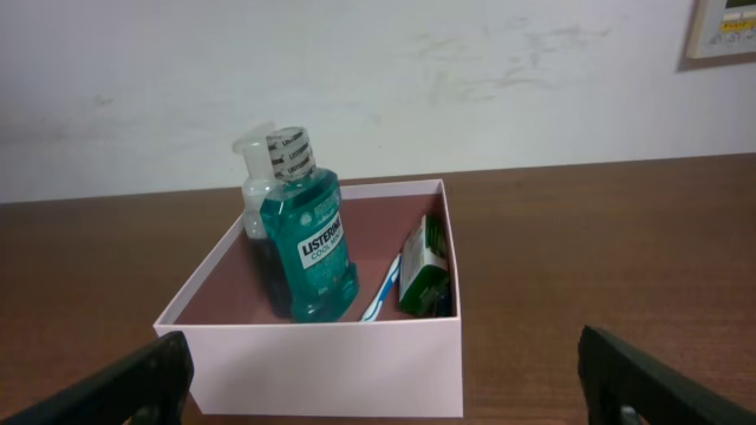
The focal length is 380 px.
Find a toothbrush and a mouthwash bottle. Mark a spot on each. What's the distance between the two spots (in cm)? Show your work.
Toothbrush: pixel (379, 299), depth ≈ 36.5 cm
Mouthwash bottle: pixel (300, 206), depth ≈ 28.7 cm
Gap across the image ≈ 10.6 cm
Depth gap = 36.5 - 28.7 = 7.8 cm
Total distance = sqrt(gap across the image^2 + depth gap^2) = sqrt(10.6^2 + 7.8^2) = 13.2 cm
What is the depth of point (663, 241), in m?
0.40
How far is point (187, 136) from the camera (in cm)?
65.1
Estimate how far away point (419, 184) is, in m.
0.38
